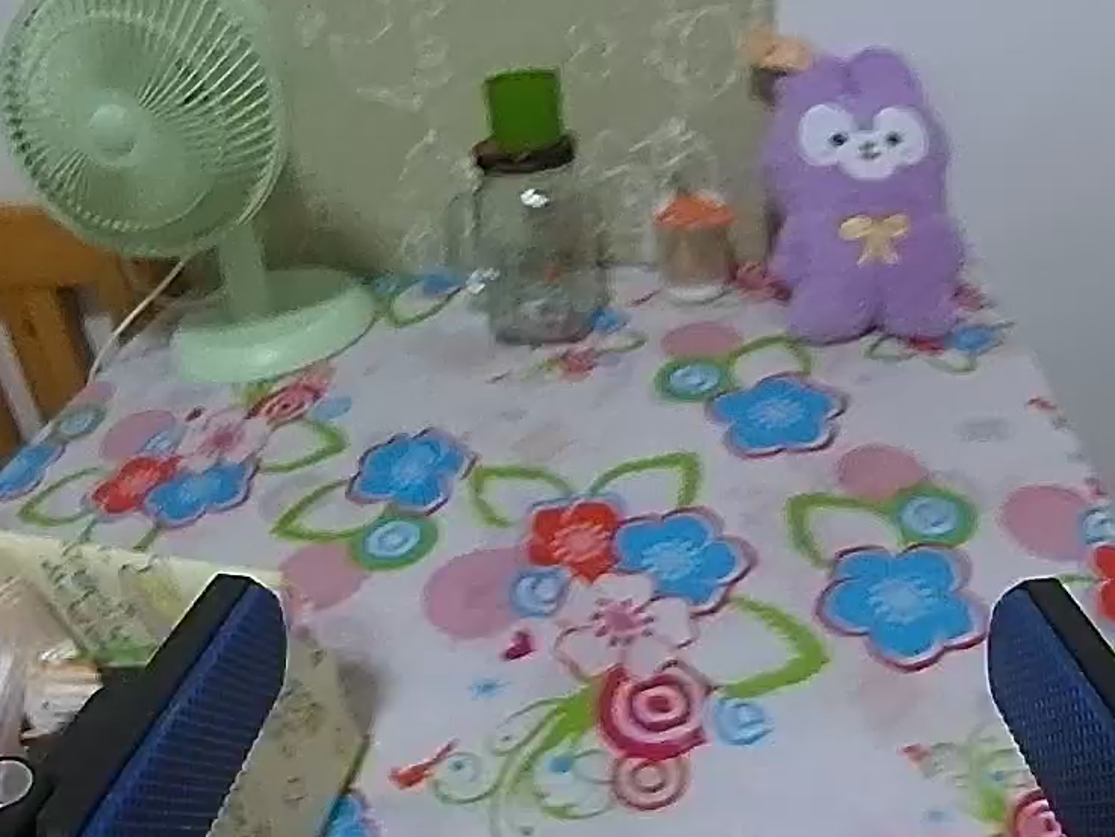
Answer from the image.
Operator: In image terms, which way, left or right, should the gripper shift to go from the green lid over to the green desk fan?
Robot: Left.
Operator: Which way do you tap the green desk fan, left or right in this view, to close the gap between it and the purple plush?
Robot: Right.
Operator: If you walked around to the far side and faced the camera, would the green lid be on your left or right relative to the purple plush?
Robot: Right.
